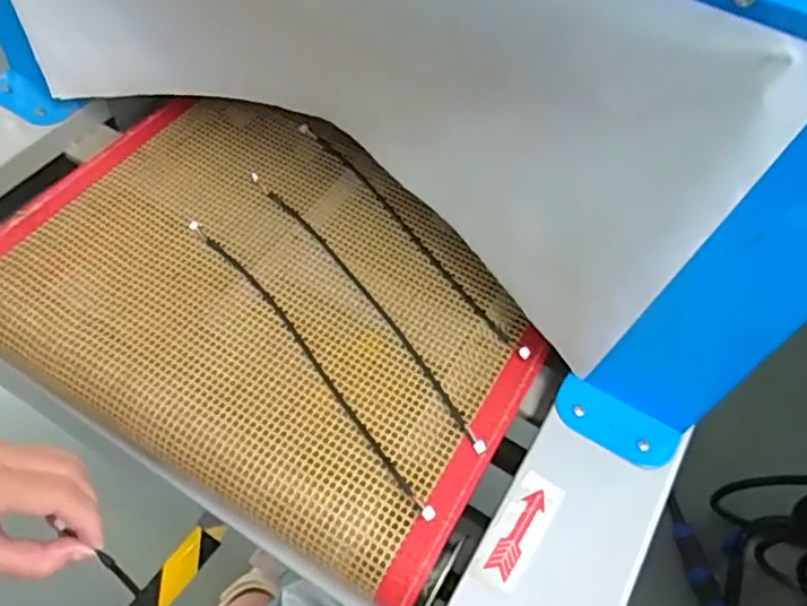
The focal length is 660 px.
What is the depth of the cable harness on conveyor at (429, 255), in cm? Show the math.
Endpoints: (302, 122), (528, 358)
Real span ~ 25.5 cm
Apparent span = sqrt((528 - 302)**2 + (358 - 122)**2) = 327 px
Distance from the camera = focal length * real span / apparent span = 660 * 25.5 / 327 = 51.5 cm
